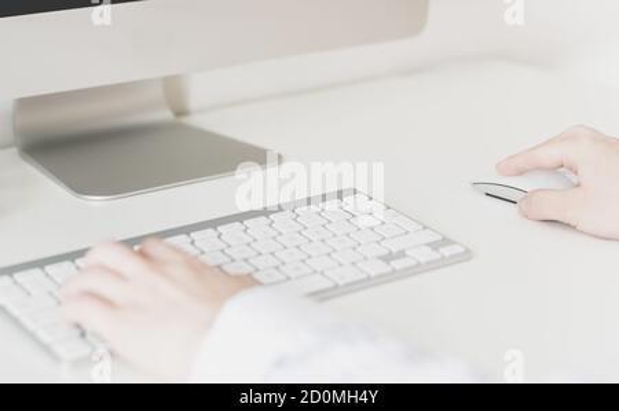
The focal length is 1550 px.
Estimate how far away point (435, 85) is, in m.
1.57
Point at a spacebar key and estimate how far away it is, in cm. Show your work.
Pixel: (304, 285)
Edge pixels: (271, 289), (334, 283)
Apparent size = √((334 - 271)² + (289 - 283)²) = 63 px
Physical size ≈ 4.2 cm
Depth = focal length × physical size / apparent size = 1550 × 4.2 / 63 = 103.3 cm
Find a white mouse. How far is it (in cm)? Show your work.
Pixel: (524, 184)
Edge pixels: (476, 189), (575, 178)
Apparent size = √((575 - 476)² + (189 - 178)²) = 100 px
Physical size ≈ 7.9 cm
Depth = focal length × physical size / apparent size = 1550 × 7.9 / 100 = 122.5 cm
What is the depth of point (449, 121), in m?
1.43
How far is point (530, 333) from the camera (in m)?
1.00
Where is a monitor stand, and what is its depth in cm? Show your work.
Pixel: (121, 140)
Edge pixels: (14, 127), (278, 160)
Apparent size = √((278 - 14)² + (160 - 127)²) = 266 px
Physical size ≈ 22.8 cm
Depth = focal length × physical size / apparent size = 1550 × 22.8 / 266 = 132.9 cm
